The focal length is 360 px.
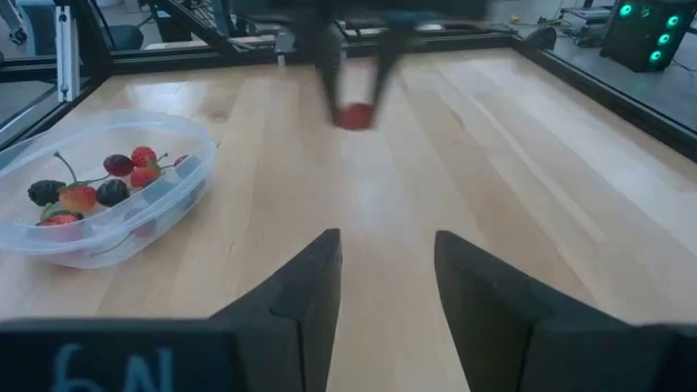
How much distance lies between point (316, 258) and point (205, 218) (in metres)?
0.27

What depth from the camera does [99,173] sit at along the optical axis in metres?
0.37

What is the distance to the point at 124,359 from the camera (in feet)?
0.12

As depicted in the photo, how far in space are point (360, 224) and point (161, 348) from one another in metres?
0.28

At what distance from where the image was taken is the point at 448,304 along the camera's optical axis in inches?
3.70

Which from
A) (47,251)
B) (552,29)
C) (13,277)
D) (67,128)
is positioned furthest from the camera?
(552,29)

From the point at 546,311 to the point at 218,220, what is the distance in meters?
0.31

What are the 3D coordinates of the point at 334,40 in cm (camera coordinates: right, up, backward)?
(-1.0, 10.8, -25.4)

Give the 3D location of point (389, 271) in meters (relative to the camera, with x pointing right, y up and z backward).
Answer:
(0.030, -0.056, -0.267)

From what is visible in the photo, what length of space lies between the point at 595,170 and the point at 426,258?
0.21 meters

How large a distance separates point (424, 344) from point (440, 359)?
0.01 m

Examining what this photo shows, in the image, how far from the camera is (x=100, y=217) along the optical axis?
0.821 ft

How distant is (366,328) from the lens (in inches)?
8.90

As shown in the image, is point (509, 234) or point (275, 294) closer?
point (275, 294)

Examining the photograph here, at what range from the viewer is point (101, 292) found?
257 millimetres

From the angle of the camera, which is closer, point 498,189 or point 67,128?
point 498,189

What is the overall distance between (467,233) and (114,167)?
0.33m

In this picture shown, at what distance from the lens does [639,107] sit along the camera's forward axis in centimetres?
39.7

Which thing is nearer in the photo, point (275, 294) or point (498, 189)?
point (275, 294)

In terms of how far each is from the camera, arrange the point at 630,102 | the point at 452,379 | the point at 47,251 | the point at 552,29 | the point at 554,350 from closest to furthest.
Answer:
the point at 554,350 < the point at 452,379 < the point at 47,251 < the point at 630,102 < the point at 552,29

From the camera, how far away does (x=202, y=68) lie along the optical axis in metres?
0.64

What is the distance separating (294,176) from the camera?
1.228 ft

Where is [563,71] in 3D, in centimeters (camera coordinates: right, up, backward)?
(31.3, 18.1, -52.2)
